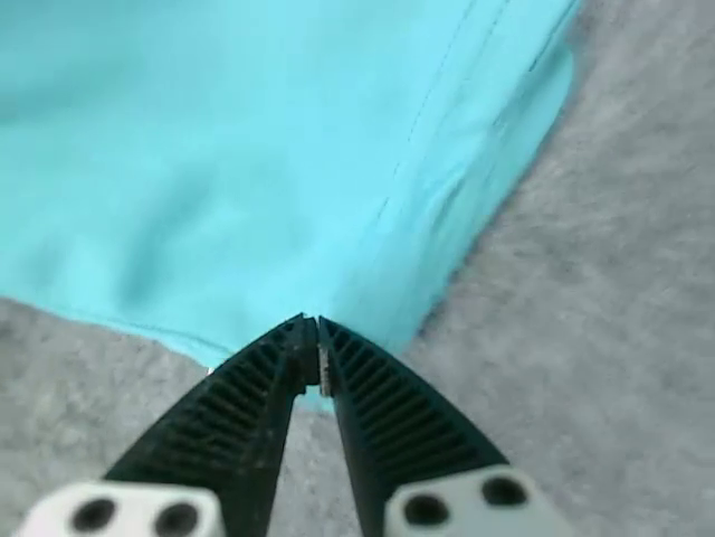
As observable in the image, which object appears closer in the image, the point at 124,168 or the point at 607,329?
the point at 124,168

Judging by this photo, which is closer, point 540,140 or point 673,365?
point 540,140

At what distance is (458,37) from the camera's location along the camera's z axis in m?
0.143

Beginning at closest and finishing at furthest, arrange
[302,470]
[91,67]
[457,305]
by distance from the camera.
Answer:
[91,67], [457,305], [302,470]

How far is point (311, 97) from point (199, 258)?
0.199ft

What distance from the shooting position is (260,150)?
153 millimetres

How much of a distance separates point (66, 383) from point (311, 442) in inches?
3.57

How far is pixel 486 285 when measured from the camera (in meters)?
0.170

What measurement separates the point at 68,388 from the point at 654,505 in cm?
23.2

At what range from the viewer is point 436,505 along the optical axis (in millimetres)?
76

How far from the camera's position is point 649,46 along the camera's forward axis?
0.476 ft

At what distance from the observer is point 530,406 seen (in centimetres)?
18.7

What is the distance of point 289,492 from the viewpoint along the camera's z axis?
0.201m

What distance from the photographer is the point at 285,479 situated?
0.652ft

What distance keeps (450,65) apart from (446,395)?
112 millimetres

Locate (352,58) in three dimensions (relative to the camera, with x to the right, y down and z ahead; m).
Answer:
(0.000, -0.058, 0.146)

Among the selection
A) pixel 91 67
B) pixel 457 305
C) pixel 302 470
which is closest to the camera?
pixel 91 67

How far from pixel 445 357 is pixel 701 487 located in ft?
0.412

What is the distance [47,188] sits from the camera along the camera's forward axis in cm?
15.4

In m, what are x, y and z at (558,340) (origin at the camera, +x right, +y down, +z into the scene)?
(0.072, 0.028, 0.178)

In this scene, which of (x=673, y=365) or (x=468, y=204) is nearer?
(x=468, y=204)

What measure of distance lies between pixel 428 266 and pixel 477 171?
0.032m

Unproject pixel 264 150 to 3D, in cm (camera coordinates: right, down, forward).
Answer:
(-2.6, -3.3, 15.3)
